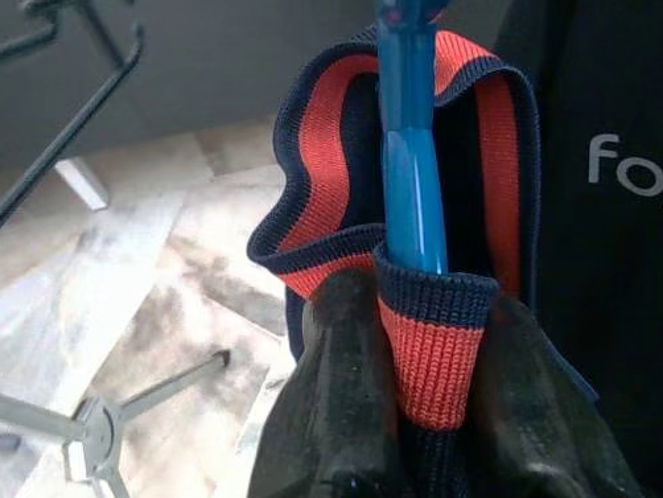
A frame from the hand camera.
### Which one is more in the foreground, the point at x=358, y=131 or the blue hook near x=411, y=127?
the blue hook near x=411, y=127

